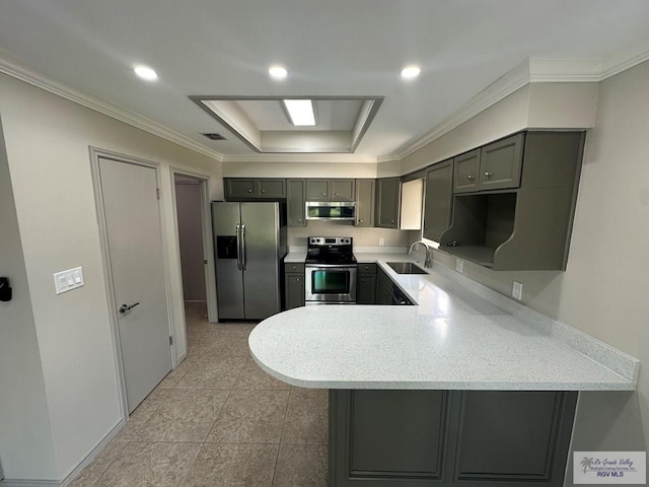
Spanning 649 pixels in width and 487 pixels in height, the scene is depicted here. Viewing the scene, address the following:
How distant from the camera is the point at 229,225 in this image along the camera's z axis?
3555 millimetres

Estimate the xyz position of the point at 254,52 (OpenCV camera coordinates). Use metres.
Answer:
(-0.33, -0.89, 1.25)

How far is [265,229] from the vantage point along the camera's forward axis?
11.7ft

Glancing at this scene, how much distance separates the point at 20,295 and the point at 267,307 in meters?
2.54

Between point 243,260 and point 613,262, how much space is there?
339 cm

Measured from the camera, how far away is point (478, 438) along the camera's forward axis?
56.1 inches

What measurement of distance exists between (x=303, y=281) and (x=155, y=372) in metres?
1.95

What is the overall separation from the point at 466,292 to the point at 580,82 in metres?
1.59

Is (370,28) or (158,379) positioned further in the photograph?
(158,379)

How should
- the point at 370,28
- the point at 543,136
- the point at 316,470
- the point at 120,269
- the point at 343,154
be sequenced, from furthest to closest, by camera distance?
the point at 343,154 → the point at 120,269 → the point at 316,470 → the point at 543,136 → the point at 370,28

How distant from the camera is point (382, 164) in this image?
3805mm

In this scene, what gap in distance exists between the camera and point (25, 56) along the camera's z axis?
4.16 ft

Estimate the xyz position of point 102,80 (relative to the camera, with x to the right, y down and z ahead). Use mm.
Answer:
(-1273, -935, 1533)

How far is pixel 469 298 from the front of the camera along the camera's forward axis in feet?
7.16

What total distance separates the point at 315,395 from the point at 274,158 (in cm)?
306

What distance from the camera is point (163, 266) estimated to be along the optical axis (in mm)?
2520

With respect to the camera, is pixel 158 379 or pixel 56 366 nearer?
pixel 56 366

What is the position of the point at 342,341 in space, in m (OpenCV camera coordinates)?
(0.10, 0.53, 1.46)

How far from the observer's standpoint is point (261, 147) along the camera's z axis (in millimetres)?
3578

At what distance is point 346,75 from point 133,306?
2286 millimetres

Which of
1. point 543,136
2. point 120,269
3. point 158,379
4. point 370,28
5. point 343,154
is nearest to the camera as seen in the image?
point 370,28

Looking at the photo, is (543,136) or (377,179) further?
(377,179)

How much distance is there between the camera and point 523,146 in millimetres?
1378
